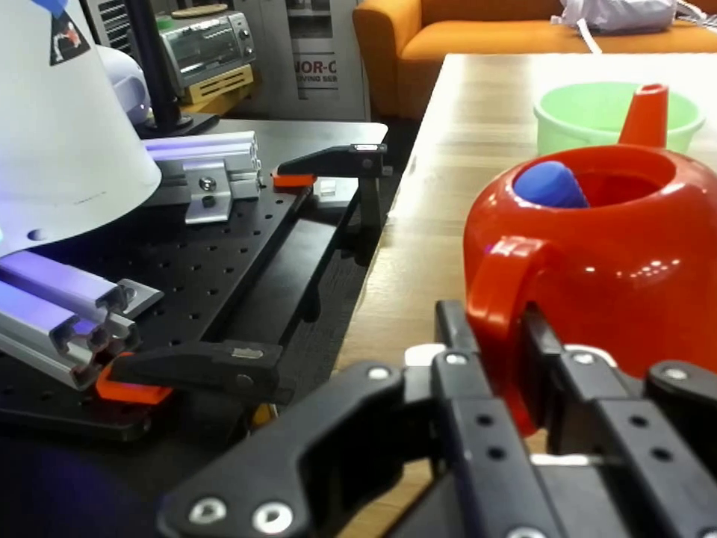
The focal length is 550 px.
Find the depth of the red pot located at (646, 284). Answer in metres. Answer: 0.16 metres.
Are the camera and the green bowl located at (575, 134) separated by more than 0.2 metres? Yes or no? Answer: Yes.
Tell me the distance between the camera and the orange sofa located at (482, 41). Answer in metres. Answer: 2.24 metres.
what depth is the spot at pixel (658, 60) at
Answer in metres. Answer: 0.80 metres.
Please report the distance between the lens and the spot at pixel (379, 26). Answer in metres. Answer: 2.20 metres.
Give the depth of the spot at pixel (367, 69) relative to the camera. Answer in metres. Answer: 2.32 metres.
